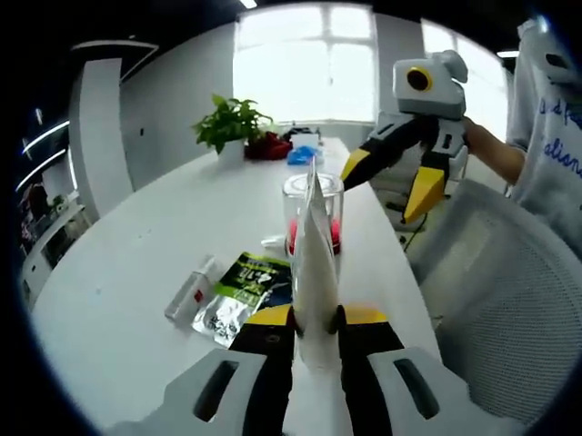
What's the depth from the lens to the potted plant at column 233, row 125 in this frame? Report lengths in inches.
28 inches.
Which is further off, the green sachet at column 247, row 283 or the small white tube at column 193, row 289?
The green sachet.
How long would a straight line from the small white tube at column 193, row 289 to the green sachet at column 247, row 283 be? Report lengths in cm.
8 centimetres.
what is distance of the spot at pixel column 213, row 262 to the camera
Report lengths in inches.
10 inches.
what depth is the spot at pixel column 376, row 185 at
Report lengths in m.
1.35 metres.
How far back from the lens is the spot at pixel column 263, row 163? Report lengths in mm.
861 millimetres.
